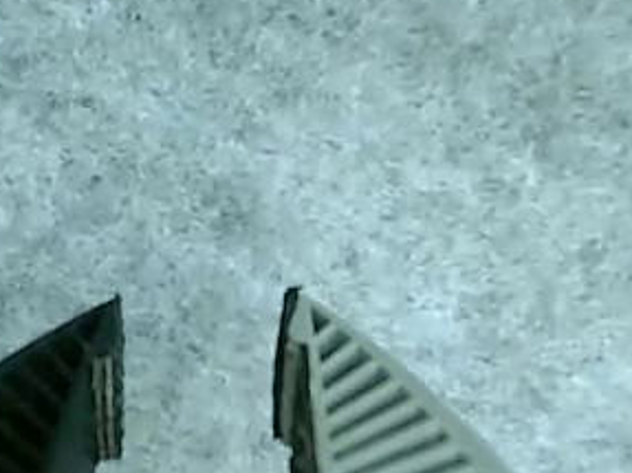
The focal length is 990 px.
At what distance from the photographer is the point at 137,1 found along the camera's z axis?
12.9 centimetres

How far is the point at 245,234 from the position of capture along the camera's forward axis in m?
0.146

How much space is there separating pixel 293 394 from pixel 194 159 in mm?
40

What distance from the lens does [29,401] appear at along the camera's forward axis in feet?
0.358

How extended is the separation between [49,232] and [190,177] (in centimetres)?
2.2

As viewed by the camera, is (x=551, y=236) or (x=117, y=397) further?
(x=551, y=236)

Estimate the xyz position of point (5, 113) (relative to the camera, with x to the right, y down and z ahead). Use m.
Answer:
(-0.043, -0.017, 0.132)

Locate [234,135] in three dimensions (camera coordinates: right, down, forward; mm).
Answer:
(-11, -14, 139)

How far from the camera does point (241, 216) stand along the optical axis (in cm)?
14.5

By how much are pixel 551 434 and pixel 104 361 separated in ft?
0.266

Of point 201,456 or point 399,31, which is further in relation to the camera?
point 201,456

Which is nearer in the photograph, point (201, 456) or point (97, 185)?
point (97, 185)

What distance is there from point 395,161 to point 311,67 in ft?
0.062

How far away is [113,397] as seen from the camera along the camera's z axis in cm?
12.5

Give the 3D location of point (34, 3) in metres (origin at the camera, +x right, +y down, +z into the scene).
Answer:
(-0.037, -0.031, 0.127)

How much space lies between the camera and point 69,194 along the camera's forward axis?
0.457 ft

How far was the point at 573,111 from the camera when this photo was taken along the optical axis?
146mm

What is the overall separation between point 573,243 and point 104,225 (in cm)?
6.9

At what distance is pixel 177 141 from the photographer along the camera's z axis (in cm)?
13.8

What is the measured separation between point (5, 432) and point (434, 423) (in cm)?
4.5

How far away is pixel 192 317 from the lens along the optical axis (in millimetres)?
151
